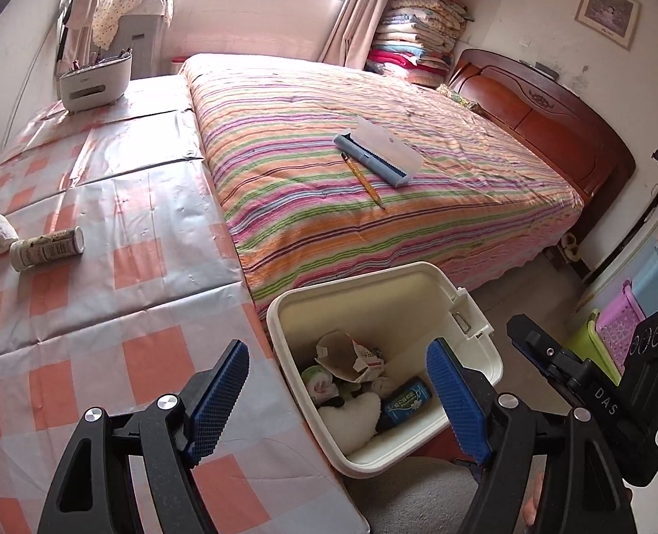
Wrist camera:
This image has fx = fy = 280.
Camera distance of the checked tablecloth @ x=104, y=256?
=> 228 mm
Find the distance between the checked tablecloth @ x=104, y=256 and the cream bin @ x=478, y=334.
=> 421 mm
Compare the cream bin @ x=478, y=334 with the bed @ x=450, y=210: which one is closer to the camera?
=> the cream bin
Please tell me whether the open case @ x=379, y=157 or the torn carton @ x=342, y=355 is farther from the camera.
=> the open case
